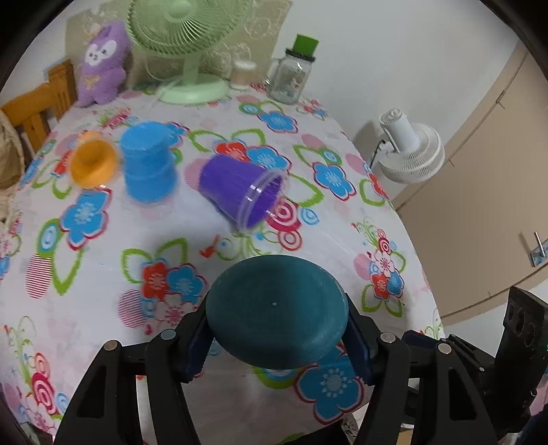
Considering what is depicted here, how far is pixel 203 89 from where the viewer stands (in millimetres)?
352

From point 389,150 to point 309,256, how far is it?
2.129 feet

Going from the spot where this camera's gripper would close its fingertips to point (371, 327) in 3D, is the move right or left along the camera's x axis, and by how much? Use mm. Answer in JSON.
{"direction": "right", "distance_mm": 43}

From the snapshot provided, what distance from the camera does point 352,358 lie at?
7.8 centimetres

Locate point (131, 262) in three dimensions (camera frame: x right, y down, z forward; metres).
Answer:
(-0.148, 0.025, 0.179)

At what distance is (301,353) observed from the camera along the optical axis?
72 mm

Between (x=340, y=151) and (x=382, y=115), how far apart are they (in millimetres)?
400

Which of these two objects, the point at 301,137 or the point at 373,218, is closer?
the point at 373,218

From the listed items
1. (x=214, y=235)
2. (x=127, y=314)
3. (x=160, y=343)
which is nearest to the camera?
(x=160, y=343)

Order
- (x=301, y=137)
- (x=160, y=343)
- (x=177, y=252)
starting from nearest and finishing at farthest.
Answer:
(x=160, y=343) < (x=177, y=252) < (x=301, y=137)

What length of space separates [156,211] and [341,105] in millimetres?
701

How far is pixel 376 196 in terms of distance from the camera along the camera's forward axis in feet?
1.154

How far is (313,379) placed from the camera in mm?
175

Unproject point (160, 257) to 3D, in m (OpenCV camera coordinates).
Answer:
(-0.118, 0.019, 0.192)

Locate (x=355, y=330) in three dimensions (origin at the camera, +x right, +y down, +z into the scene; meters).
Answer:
(0.035, 0.040, 0.081)

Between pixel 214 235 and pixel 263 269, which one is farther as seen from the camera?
pixel 214 235

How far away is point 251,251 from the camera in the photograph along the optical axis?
22.7cm

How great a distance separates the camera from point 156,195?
8.14 inches

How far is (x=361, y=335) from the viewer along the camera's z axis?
0.251 feet

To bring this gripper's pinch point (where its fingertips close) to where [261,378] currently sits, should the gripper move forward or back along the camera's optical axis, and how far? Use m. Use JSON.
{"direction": "forward", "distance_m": 0.034}

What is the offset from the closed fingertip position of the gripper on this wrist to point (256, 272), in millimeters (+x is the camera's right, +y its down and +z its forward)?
(-9, -20, -39)

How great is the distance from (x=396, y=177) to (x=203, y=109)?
662 mm

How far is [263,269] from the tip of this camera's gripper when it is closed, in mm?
44

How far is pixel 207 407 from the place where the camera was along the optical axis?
0.447 feet

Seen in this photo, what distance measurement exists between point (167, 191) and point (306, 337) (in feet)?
0.717

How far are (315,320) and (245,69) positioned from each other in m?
0.539

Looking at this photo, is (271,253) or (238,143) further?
(238,143)
